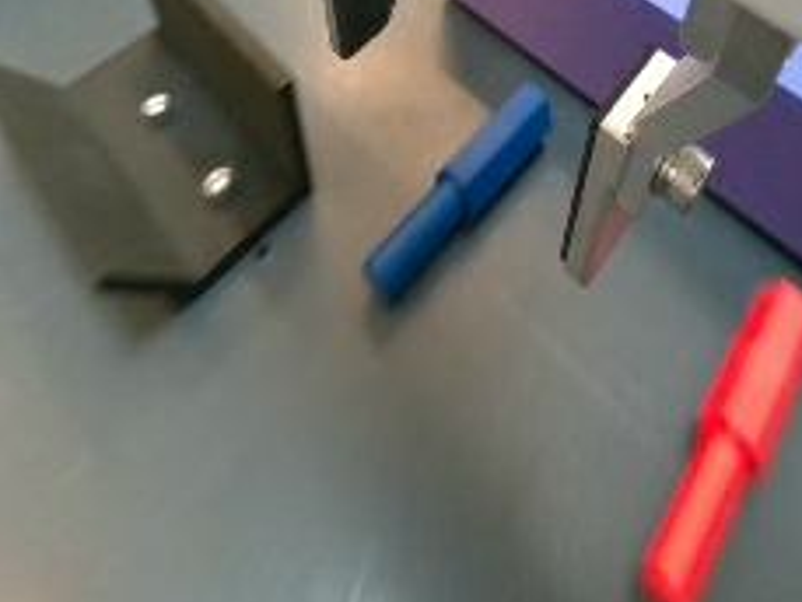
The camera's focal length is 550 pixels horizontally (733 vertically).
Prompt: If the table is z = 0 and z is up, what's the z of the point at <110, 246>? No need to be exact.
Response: 3 cm

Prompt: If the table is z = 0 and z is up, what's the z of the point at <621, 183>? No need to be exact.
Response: 10 cm

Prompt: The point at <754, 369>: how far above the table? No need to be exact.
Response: 2 cm

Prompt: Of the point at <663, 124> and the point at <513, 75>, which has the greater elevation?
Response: The point at <663, 124>

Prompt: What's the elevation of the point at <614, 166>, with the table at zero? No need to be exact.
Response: 10 cm

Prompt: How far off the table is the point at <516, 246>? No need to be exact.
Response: 0 cm

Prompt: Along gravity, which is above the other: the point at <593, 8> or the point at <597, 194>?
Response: The point at <597, 194>

